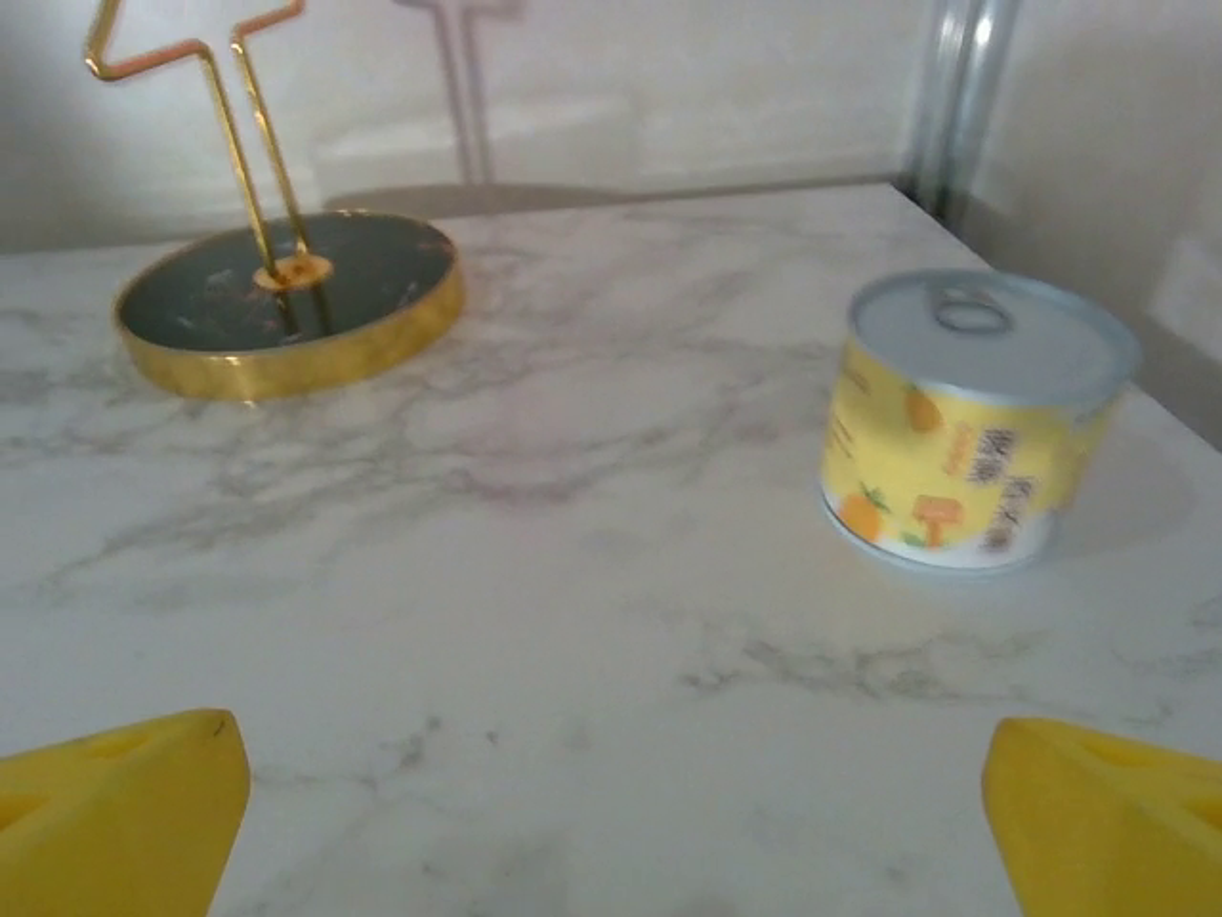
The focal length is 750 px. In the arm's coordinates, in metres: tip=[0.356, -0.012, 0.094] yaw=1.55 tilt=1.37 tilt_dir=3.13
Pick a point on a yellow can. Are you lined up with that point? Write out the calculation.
Yellow can: pixel (974, 423)
Going straight down, the gripper lands: below the picture
Gap right in the picture ≈ 0.088 m
Gap up in the picture ≈ 0.104 m
Picture right, in the arm's axes = (cos(yaw), sin(yaw)) = (cos(1.55), sin(1.55)) = (0.021, 1.000)
Picture up, in the arm's axes = (-sin(yaw), cos(yaw)) = (-1.000, 0.021)
Move = gap right × picture right + gap up × picture up = 0.088 × (0.021, 1.000) + 0.104 × (-1.000, 0.021) = (-0.102, 0.090) m
New position = tip + move = (0.356, -0.012) + (-0.102, 0.090) = (0.254, 0.078) m
Length of the move = √((-0.102)² + 0.090²) = 0.136 m
Lined up (within 0.02 m)? 0.136 ≥ 0.02, so no
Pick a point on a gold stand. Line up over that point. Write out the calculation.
Gold stand: pixel (289, 308)
Going straight down, the gripper lands: below the picture
Gap right in the picture ≈ -0.145 m
Gap up in the picture ≈ 0.244 m
Picture right, in the arm's axes = (cos(yaw), sin(yaw)) = (cos(1.55), sin(1.55)) = (0.021, 1.000)
Picture up, in the arm's axes = (-sin(yaw), cos(yaw)) = (-1.000, 0.021)
Move = gap right × picture right + gap up × picture up = -0.145 × (0.021, 1.000) + 0.244 × (-1.000, 0.021) = (-0.247, -0.140) m
New position = tip + move = (0.356, -0.012) + (-0.247, -0.140) = (0.109, -0.152) m
Length of the move = √((-0.247)² + (-0.140)²) = 0.284 m
Lined up before moving (within 0.02 m)? 0.284 ≥ 0.02, so no
